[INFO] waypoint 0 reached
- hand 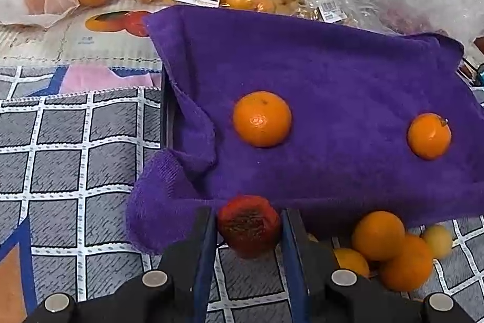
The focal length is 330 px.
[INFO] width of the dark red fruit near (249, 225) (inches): 0.9
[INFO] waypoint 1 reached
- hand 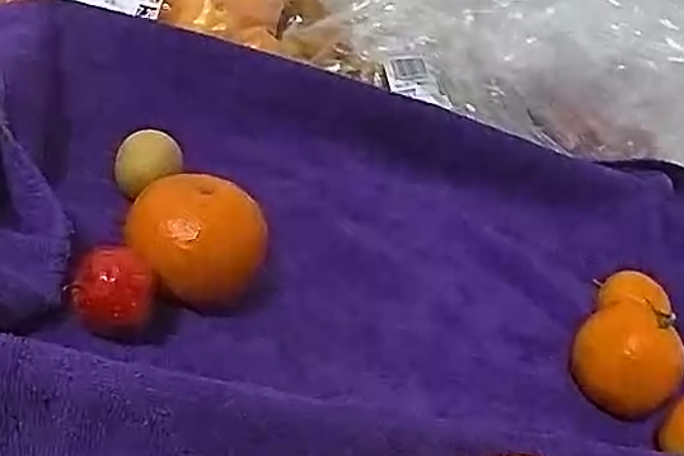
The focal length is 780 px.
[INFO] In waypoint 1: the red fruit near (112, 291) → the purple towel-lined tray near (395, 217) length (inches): 6.0
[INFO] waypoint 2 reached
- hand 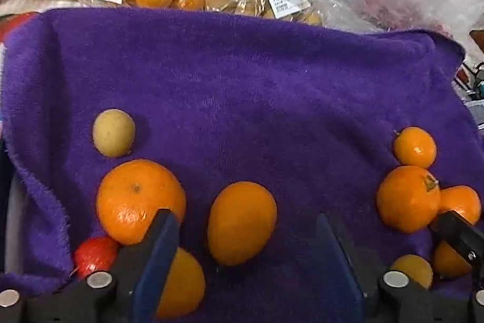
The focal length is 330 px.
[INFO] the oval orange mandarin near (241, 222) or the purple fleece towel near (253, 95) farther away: purple fleece towel
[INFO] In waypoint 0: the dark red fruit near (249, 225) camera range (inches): 4.4
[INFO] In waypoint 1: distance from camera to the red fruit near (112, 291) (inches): 7.7
